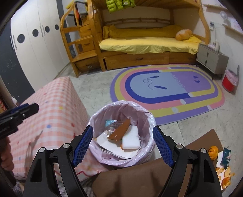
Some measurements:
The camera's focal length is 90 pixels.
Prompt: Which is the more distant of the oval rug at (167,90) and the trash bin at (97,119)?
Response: The oval rug.

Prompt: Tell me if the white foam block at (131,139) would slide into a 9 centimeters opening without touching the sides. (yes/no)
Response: Yes.

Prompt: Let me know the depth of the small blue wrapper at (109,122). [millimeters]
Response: Around 444 millimeters.

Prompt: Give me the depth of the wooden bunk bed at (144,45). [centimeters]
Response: Around 100.3 centimeters.

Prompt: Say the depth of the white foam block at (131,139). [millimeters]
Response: Around 369 millimeters.

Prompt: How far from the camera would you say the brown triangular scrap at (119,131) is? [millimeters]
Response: Around 380 millimeters.

